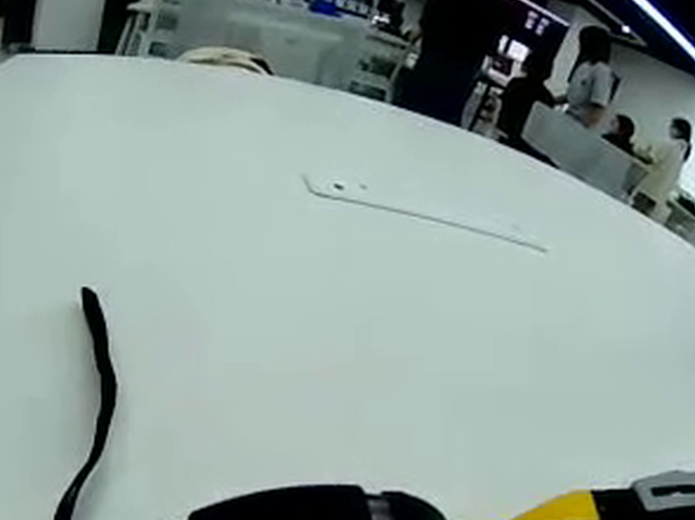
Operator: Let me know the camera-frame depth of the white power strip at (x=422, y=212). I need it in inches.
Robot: About 19.9 in
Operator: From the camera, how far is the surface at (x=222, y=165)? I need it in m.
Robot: About 0.446 m
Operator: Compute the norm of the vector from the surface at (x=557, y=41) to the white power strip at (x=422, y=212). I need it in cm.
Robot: About 375.5 cm
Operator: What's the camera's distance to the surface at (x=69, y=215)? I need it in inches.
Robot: About 11.9 in
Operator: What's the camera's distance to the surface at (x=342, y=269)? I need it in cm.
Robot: About 34.6 cm
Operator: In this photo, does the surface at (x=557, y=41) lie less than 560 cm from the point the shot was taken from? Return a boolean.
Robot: True
